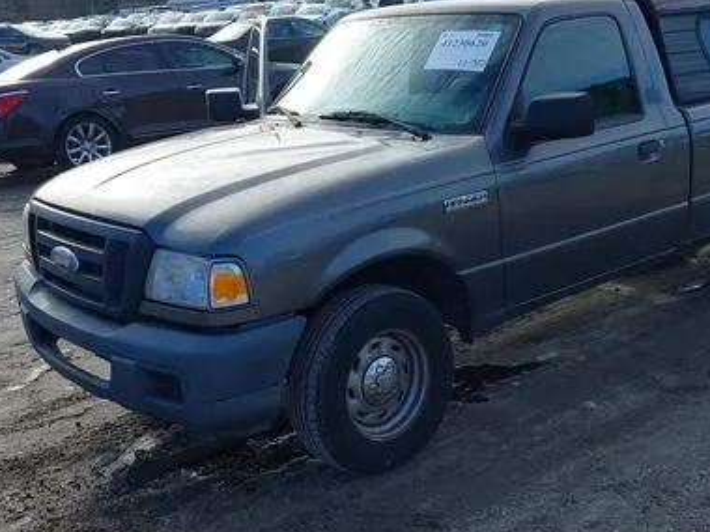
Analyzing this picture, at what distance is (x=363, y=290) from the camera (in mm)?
4051

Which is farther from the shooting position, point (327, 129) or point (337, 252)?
point (327, 129)

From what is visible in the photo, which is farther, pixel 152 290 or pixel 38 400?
pixel 38 400

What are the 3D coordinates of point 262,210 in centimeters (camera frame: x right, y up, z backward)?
(-35, 21, -381)

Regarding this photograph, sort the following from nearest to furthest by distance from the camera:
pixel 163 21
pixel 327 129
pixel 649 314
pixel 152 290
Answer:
pixel 152 290
pixel 327 129
pixel 649 314
pixel 163 21

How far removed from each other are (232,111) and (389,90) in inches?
57.4

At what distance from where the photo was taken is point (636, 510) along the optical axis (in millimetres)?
3882

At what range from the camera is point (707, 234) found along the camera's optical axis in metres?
5.66

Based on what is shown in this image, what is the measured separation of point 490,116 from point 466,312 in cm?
88

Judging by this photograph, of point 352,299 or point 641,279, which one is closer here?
point 352,299

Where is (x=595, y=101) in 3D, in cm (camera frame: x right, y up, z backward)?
(117, 80, -496)

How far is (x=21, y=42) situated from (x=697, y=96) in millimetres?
30989

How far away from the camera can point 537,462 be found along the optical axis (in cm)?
432

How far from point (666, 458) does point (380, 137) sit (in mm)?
1845

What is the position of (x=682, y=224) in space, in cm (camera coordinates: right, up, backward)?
(176, 22, -546)

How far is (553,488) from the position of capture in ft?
13.4

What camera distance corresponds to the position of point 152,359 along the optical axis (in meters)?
3.71

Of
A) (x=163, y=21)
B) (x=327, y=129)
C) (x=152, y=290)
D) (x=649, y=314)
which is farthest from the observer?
(x=163, y=21)

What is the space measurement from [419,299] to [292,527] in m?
1.03

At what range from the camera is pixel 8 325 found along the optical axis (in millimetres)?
6410

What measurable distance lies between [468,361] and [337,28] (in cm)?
199

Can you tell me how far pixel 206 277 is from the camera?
366 cm

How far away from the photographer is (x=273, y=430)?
473cm
